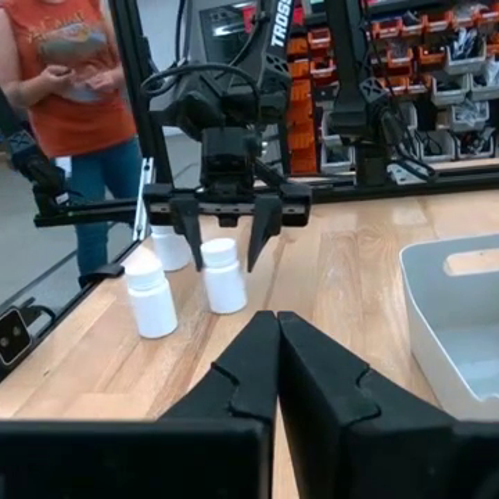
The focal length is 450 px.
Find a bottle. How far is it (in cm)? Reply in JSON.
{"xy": [222, 277], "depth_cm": 44.4}
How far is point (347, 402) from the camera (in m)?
0.062
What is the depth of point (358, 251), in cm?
54.3
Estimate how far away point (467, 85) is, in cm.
195.4
